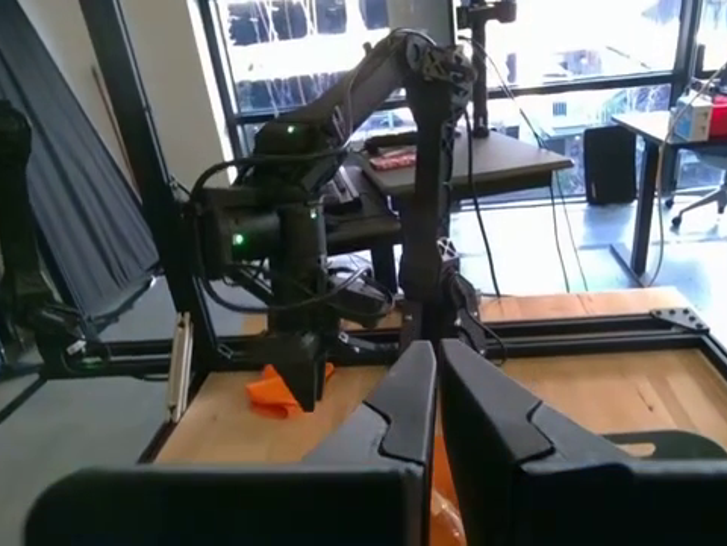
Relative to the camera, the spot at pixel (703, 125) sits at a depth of 1.9 meters.
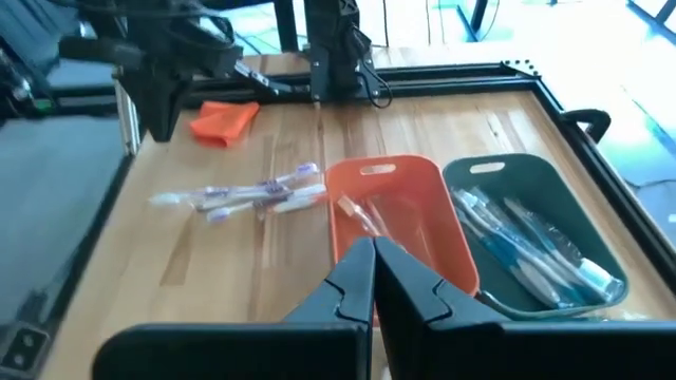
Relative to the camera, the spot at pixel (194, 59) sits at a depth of 0.3 meters.
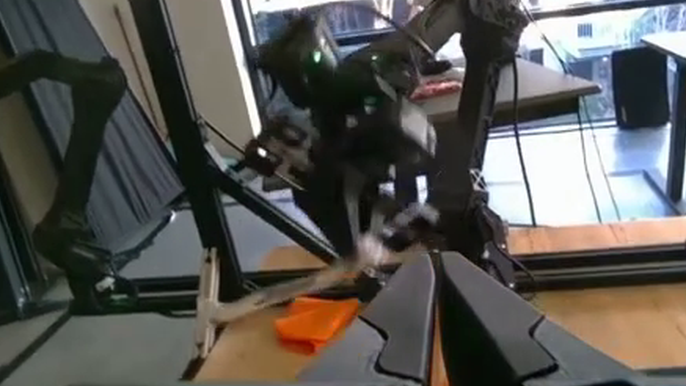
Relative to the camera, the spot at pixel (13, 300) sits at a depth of 2.6 meters.
